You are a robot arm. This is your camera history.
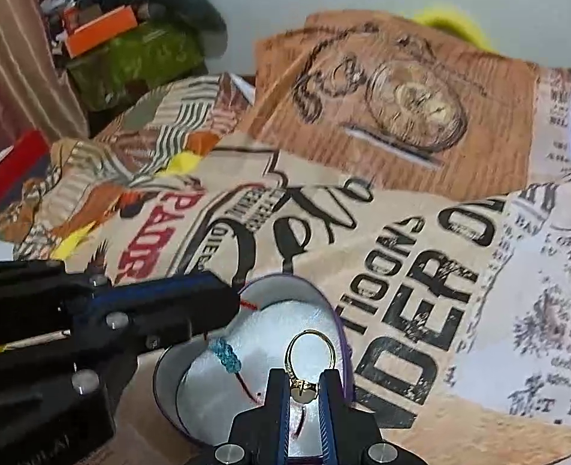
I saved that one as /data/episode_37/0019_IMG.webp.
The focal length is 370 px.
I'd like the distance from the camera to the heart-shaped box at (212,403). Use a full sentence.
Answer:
The picture puts the heart-shaped box at (212,403) at a depth of 16.6 cm.
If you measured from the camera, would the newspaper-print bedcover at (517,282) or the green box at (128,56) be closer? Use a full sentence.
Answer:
In this photo, of the newspaper-print bedcover at (517,282) and the green box at (128,56), the one closer to the camera is the newspaper-print bedcover.
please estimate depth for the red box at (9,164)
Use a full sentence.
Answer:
The z-distance from the camera to the red box at (9,164) is 88.2 cm.
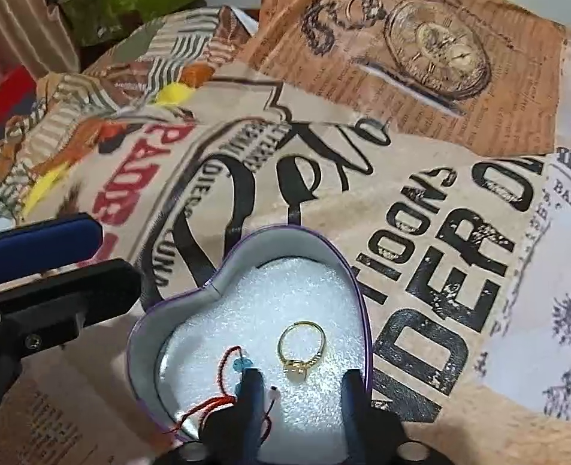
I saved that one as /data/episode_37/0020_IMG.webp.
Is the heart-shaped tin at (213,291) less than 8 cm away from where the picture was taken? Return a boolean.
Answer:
False
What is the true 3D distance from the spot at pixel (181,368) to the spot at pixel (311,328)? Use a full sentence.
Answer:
In the real scene, the spot at pixel (181,368) and the spot at pixel (311,328) are separated by 5.8 cm, point to point.
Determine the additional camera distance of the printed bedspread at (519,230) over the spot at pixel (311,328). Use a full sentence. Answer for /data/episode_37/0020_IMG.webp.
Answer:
From the viewpoint, the printed bedspread at (519,230) is farther than the spot at pixel (311,328) by approximately 2.9 cm.
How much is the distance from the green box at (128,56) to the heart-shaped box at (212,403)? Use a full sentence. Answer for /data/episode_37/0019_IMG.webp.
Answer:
A straight line from the green box at (128,56) to the heart-shaped box at (212,403) would be 144.6 cm long.
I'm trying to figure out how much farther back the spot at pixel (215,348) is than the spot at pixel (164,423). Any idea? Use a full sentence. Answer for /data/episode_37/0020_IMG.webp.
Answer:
The extra depth of the spot at pixel (215,348) over the spot at pixel (164,423) is 2.4 cm.
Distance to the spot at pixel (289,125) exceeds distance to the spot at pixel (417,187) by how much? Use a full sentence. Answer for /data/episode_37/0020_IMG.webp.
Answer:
Seen from the camera, the spot at pixel (289,125) lies further off than the spot at pixel (417,187) by about 7.6 cm.
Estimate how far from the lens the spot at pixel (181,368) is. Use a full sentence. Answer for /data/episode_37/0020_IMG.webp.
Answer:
The picture puts the spot at pixel (181,368) at a depth of 14.4 cm.
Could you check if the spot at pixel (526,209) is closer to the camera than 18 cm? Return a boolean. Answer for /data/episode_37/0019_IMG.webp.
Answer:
False
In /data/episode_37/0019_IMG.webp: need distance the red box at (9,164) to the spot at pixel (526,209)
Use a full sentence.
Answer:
Taking depth into account, the red box at (9,164) and the spot at pixel (526,209) are 121.5 cm apart.
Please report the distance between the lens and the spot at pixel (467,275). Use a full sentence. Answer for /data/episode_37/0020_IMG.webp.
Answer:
From the lens, the spot at pixel (467,275) is about 16.4 cm away.
